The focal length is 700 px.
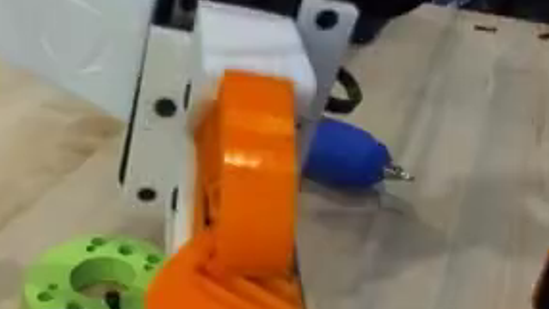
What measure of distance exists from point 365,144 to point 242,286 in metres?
0.364

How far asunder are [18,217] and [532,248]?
361mm

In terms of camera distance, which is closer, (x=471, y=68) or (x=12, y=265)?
(x=12, y=265)

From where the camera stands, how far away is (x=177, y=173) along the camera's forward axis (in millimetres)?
255

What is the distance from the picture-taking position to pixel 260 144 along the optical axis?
0.573 feet

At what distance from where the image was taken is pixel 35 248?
0.447 meters

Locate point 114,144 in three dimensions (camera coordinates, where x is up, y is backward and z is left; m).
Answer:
(0.008, -0.573, 0.133)

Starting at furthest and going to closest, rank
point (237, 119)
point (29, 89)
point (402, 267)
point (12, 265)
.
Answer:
1. point (29, 89)
2. point (402, 267)
3. point (12, 265)
4. point (237, 119)

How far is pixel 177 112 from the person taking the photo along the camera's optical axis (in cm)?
25.0

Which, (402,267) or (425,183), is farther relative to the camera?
(425,183)

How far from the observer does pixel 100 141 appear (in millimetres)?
578

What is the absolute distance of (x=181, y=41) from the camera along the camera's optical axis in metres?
0.240

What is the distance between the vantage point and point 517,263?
485mm

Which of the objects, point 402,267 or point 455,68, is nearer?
point 402,267

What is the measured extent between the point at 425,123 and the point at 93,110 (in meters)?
0.302

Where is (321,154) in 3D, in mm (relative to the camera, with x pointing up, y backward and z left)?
(-1, -530, -35)

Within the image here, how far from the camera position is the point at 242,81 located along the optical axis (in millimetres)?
186

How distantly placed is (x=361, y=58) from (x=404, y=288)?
1.261 feet

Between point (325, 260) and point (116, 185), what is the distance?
17.0cm

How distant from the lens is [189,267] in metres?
0.171

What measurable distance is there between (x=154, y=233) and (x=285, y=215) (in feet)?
1.035

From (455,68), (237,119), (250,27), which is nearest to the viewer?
(237,119)

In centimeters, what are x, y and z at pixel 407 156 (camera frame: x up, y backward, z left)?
(-0.3, -60.2, -11.1)
